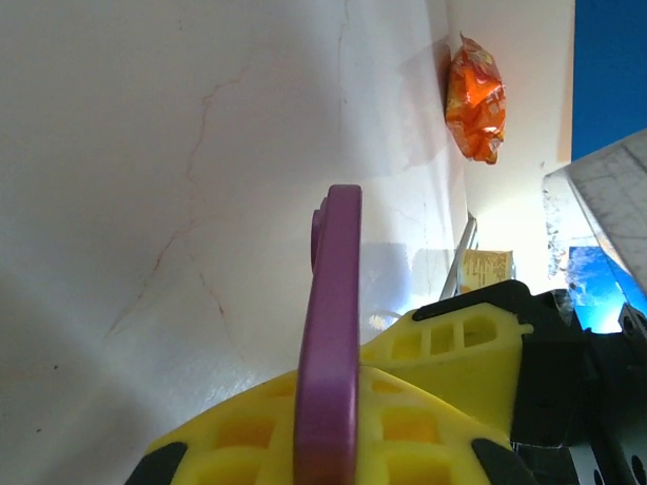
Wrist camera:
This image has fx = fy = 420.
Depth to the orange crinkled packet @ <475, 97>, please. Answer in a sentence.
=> The photo places the orange crinkled packet @ <475, 97> at a depth of 419 millimetres.
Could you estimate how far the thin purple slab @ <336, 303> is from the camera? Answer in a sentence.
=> In this image, the depth of the thin purple slab @ <336, 303> is roughly 67 millimetres.
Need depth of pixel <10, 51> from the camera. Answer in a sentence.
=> Pixel <10, 51> is at a depth of 93 millimetres.
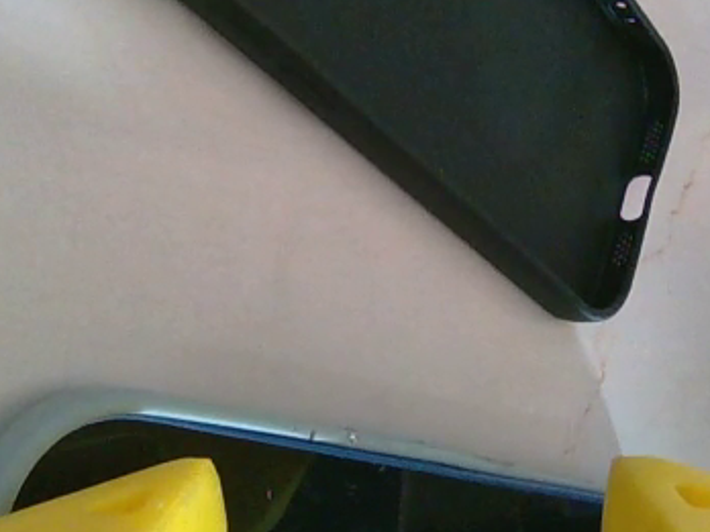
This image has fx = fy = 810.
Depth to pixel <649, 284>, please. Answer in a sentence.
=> The photo places pixel <649, 284> at a depth of 191 millimetres.
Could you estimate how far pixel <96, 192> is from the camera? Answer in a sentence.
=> In this image, the depth of pixel <96, 192> is roughly 106 millimetres.
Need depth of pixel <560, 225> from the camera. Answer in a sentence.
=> Pixel <560, 225> is at a depth of 164 millimetres.
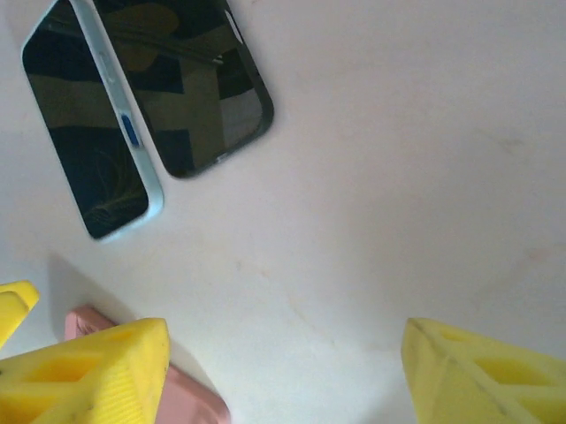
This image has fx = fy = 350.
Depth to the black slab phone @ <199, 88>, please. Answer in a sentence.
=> The photo places the black slab phone @ <199, 88> at a depth of 180 millimetres.
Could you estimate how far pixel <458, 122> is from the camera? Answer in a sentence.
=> In this image, the depth of pixel <458, 122> is roughly 135 millimetres.
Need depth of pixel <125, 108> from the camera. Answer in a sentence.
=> Pixel <125, 108> is at a depth of 211 millimetres.
